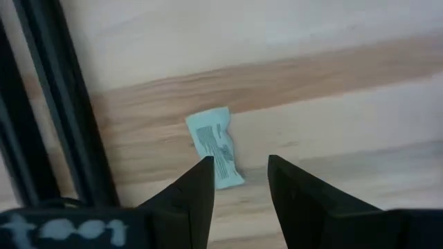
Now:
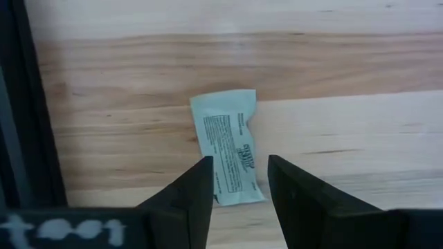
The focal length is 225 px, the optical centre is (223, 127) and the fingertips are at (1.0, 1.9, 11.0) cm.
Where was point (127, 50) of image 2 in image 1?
[145, 91]
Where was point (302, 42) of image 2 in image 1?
[257, 69]
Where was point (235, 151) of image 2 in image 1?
[219, 149]
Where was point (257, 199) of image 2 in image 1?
[240, 182]
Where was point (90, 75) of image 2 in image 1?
[124, 109]
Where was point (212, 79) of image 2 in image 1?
[199, 103]
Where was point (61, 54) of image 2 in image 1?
[106, 99]
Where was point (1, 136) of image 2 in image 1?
[77, 154]
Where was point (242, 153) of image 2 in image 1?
[223, 150]
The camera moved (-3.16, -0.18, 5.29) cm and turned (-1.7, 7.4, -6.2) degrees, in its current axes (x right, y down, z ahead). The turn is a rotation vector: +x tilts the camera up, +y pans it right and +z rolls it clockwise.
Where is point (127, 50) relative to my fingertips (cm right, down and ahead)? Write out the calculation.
Match in image 1: (145, 91)
Lens distortion: small
With the camera's turn undone = (145, 91) rotated by (1.7, -7.4, 6.2) degrees = (115, 72)
Shift in y = 72 - 50 = 22 px
Pixels from centre = 72 - 127 = -55 px
Depth = (focal length * move down - pixels from centre * move ahead) / shift = (225 * (-0.18) - (-55) * 5.29) / 22 = (-40.5 - (-290.95)) / 22 = 250.45 / 22 = 11.4 cm
Right of the camera = (x - centre x) * depth / focal length = (127 - 223) * 11.4 / 225 = -4.9 cm
Down from the camera = (y - centre y) * depth / focal length = (50 - 127) * 11.4 / 225 = -3.9 cm
Offset = (right, down, depth) - fingertips = (-4.9, -3.9, 11.4) - (1.0, 1.9, 11.0) = (-5.9, -5.8, 0.4) cm
Would the fingertips close on that exact spot? no
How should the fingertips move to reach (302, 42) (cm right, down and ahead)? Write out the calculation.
Match in image 1: (257, 69)
Lens distortion: small
With the camera's turn undone = (257, 69) rotated by (1.7, -7.4, 6.2) degrees = (234, 65)
Shift in x = 234 - 302 = -68 px
Pixels from centre = 234 - 223 = 11 px
Depth = (focal length * move right - pixels from centre * move ahead) / shift = (225 * (-3.16) - 11 * 5.29) / (-68) = (-711 - 58.19) / (-68) = -769.19 / (-68) = 11.3 cm
Right of the camera = (x - centre x) * depth / focal length = (302 - 223) * 11.3 / 225 = 4.0 cm
Down from the camera = (y - centre y) * depth / focal length = (42 - 127) * 11.3 / 225 = -4.3 cm
Offset = (right, down, depth) - fingertips = (4.0, -4.3, 11.3) - (1.0, 1.9, 11.0) = (3.0, -6.2, 0.3) cm
Would the fingertips close on that exact spot? no
